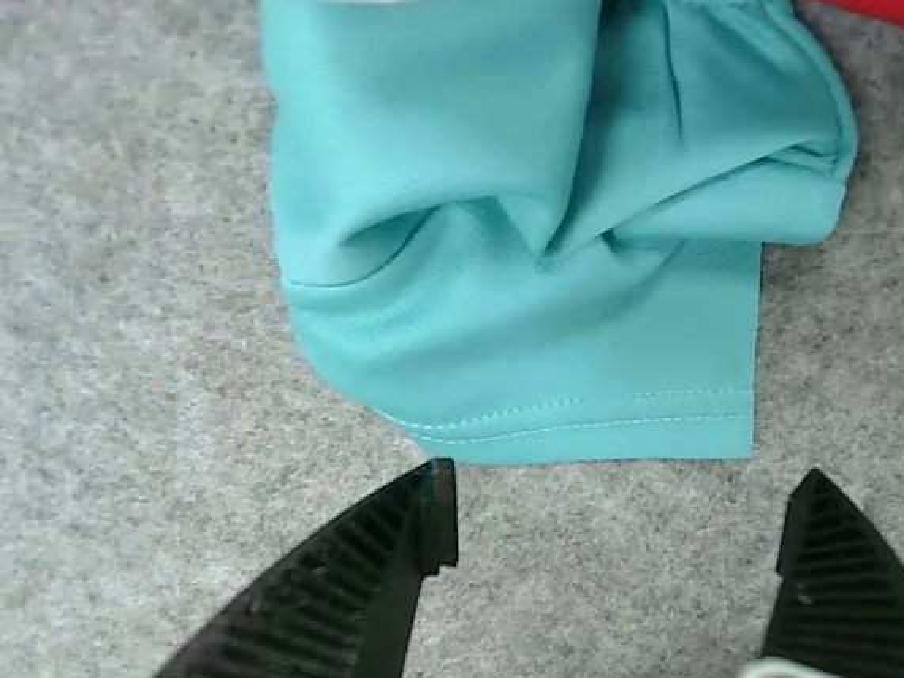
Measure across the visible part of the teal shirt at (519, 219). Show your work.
Physical size: about 10.8 cm
Edge pixels: (274, 219), (838, 219)
Apparent size = 838 - 274 = 564 px
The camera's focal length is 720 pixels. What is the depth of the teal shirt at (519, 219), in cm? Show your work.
Depth = focal length * physical size / apparent size = 720 * 10.8 / 564 = 13.8 cm
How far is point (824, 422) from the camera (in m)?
0.180
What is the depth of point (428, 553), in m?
0.116
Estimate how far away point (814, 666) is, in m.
0.079
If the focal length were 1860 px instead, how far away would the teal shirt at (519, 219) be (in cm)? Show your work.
Depth = focal length * physical size / apparent size = 1860 * 10.8 / 564 = 35.6 cm
